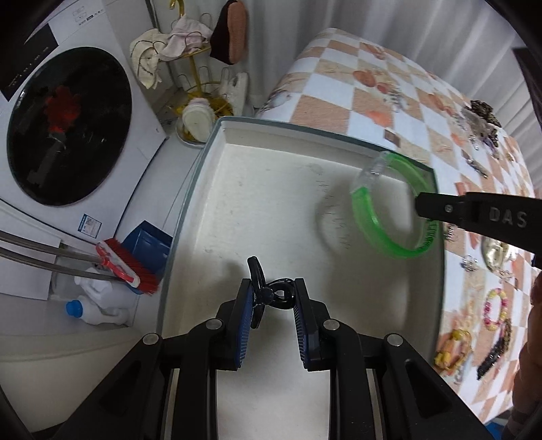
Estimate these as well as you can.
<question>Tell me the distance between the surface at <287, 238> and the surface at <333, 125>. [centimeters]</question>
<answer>about 14.3 cm</answer>
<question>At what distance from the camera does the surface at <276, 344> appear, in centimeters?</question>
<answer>about 14.0 cm</answer>
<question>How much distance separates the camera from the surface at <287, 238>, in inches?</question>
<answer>about 6.4 in</answer>
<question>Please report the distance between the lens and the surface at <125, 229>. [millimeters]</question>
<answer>about 732 mm</answer>
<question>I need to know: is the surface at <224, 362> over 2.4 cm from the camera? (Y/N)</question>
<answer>Y</answer>
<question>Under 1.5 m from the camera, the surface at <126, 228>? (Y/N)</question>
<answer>Y</answer>
